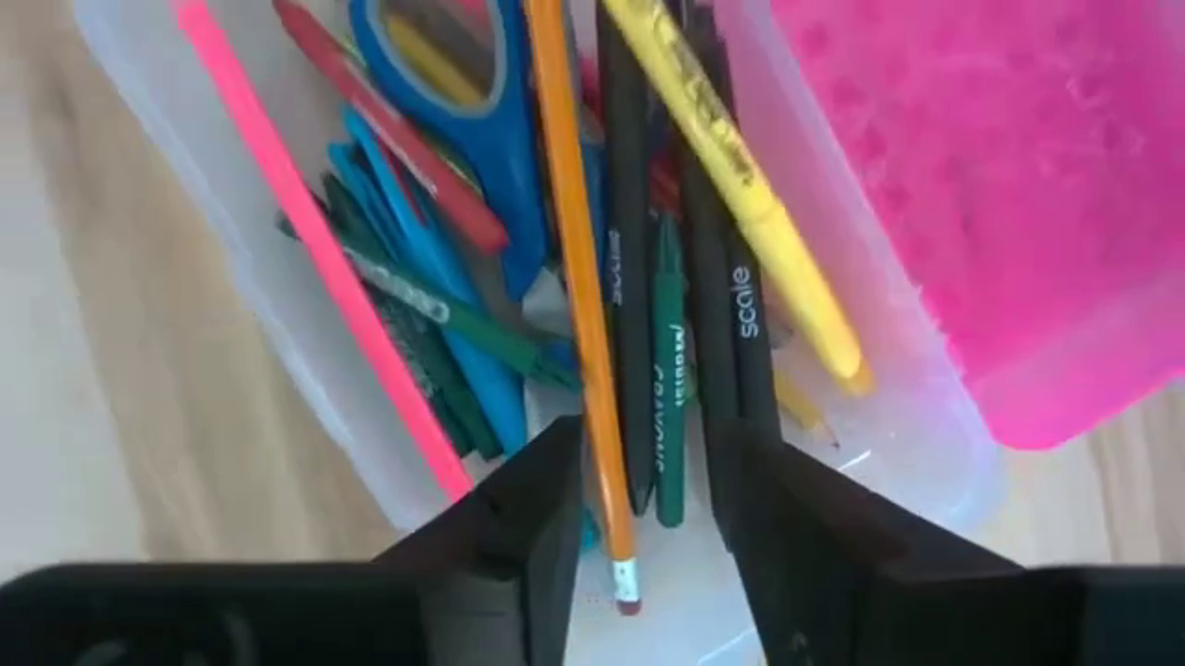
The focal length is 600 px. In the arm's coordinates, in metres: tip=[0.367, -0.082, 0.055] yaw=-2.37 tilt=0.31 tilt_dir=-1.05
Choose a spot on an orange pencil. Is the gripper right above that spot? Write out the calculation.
Orange pencil: at (578, 315)
Going straight down, the gripper lands at: (622, 400)
Error right in the image ≈ -0.012 m
Error up in the image ≈ 0.022 m
Image right, in the arm's axes = (cos(yaw), sin(yaw)) = (cos(-2.37), sin(-2.37)) = (-0.717, -0.697)
Image up, in the arm's axes = (-sin(yaw), cos(yaw)) = (0.697, -0.717)
Move = error right · image right + error up · image up = -0.012 · (-0.717, -0.697) + 0.022 · (0.697, -0.717) = (0.024, -0.007) m
Goal = tip + move = (0.367, -0.082) + (0.024, -0.007) = (0.391, -0.089) m
Length of the move = √(0.024² + (-0.007)²) = 0.025 m
Lined up (within 0.02 m)? 0.025 ≥ 0.02, so no
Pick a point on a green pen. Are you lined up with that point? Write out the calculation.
Green pen: at (667, 378)
Going straight down, the gripper lands at: (622, 400)
Error right in the image ≈ 0.011 m
Error up in the image ≈ 0.006 m
Image right, in the arm's axes = (cos(yaw), sin(yaw)) = (cos(-2.37), sin(-2.37)) = (-0.717, -0.697)
Image up, in the arm's axes = (-sin(yaw), cos(yaw)) = (0.697, -0.717)
Move = error right · image right + error up · image up = 0.011 · (-0.717, -0.697) + 0.006 · (0.697, -0.717) = (-0.004, -0.012) m
Goal = tip + move = (0.367, -0.082) + (-0.004, -0.012) = (0.363, -0.094) m
Length of the move = √((-0.004)² + (-0.012)²) = 0.013 m
Lined up (within 0.02 m)? 0.013 < 0.02, so yes
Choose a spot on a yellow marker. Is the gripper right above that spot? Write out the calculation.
Yellow marker: at (732, 185)
Going straight down, the gripper lands at: (622, 400)
Error right in the image ≈ 0.023 m
Error up in the image ≈ 0.052 m
Image right, in the arm's axes = (cos(yaw), sin(yaw)) = (cos(-2.37), sin(-2.37)) = (-0.717, -0.697)
Image up, in the arm's axes = (-sin(yaw), cos(yaw)) = (0.697, -0.717)
Move = error right · image right + error up · image up = 0.023 · (-0.717, -0.697) + 0.052 · (0.697, -0.717) = (0.020, -0.053) m
Goal = tip + move = (0.367, -0.082) + (0.020, -0.053) = (0.387, -0.135) m
Length of the move = √(0.020² + (-0.053)²) = 0.057 m
Lined up (within 0.02 m)? 0.057 ≥ 0.02, so no
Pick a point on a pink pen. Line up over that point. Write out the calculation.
Pink pen: at (324, 261)
Going straight down, the gripper lands at: (622, 400)
Error right in the image ≈ -0.072 m
Error up in the image ≈ 0.035 m
Image right, in the arm's axes = (cos(yaw), sin(yaw)) = (cos(-2.37), sin(-2.37)) = (-0.717, -0.697)
Image up, in the arm's axes = (-sin(yaw), cos(yaw)) = (0.697, -0.717)
Move = error right · image right + error up · image up = -0.072 · (-0.717, -0.697) + 0.035 · (0.697, -0.717) = (0.076, 0.025) m
Goal = tip + move = (0.367, -0.082) + (0.076, 0.025) = (0.443, -0.057) m
Length of the move = √(0.076² + 0.025²) = 0.080 m
Lined up to begin with (within 0.02 m)? 0.080 ≥ 0.02, so no
